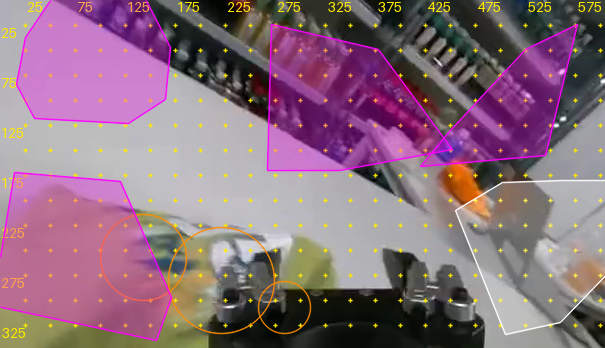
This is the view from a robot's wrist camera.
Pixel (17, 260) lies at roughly 0.211 m from the camera.
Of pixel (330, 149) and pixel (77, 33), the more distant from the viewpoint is pixel (330, 149).
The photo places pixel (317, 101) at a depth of 1.424 m.
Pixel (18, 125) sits 0.301 m from the camera.
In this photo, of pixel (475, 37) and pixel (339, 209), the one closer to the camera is pixel (339, 209).
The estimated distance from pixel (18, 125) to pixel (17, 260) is 0.148 m.
